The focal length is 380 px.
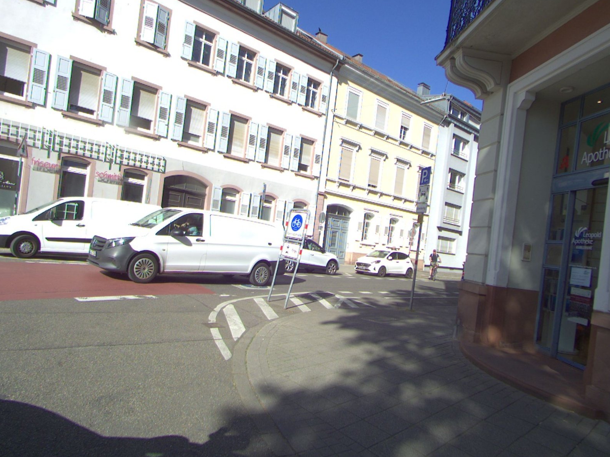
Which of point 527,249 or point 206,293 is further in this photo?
point 206,293

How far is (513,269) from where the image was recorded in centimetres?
550

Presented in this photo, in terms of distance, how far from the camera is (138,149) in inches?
659

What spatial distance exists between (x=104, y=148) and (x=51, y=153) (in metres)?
1.95

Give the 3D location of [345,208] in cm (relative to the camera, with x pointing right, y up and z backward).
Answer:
(267, 128, -2568)

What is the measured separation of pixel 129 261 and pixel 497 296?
722cm

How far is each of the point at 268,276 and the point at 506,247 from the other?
703 cm

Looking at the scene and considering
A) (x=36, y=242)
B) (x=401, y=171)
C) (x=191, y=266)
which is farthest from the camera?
(x=401, y=171)

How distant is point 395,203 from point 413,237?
11.7 ft

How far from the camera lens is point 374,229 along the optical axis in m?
27.1

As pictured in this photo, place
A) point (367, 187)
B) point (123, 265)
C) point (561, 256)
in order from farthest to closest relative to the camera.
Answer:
point (367, 187)
point (123, 265)
point (561, 256)

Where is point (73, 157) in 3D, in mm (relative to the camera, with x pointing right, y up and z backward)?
(-9389, 2766, -15179)

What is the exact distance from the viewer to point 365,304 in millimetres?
10586

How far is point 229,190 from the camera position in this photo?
1991 cm

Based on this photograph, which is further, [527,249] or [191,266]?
[191,266]

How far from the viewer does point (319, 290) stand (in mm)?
11986

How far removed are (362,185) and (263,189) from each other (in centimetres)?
796

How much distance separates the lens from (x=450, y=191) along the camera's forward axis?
32294 millimetres

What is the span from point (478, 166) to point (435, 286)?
13.4 meters

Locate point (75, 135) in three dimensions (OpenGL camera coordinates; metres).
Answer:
(-9.24, 3.61, -15.13)

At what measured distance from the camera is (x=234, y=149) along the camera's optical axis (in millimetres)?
19953

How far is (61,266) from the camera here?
31.4 ft
